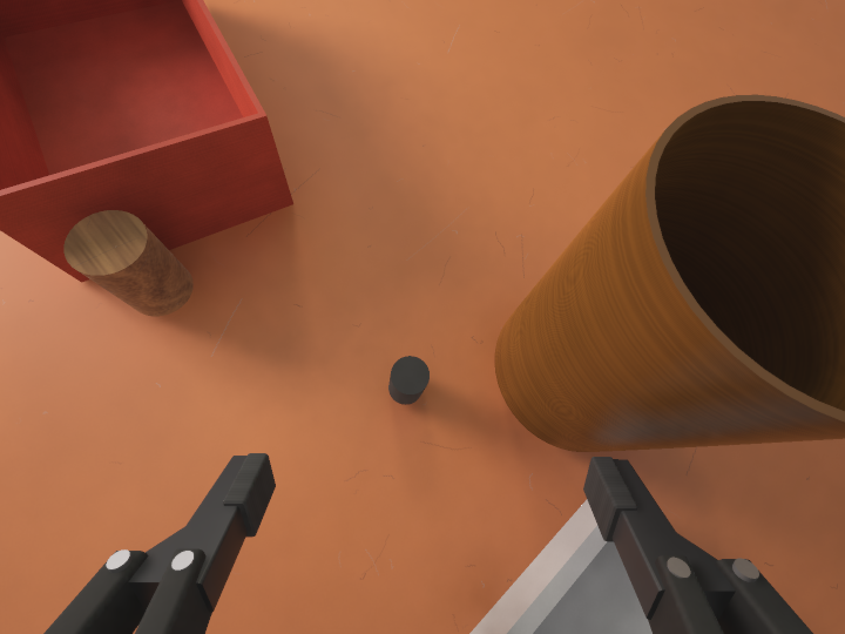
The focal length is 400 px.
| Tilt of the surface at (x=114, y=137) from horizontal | 0° |
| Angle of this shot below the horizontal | 68° |
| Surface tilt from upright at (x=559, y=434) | 1° |
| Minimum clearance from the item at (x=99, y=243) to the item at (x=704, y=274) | 15.0 cm |
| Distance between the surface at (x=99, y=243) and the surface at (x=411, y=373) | 13.0 cm |
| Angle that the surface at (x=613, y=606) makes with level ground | 0° |
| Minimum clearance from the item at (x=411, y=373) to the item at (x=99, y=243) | 10.5 cm |
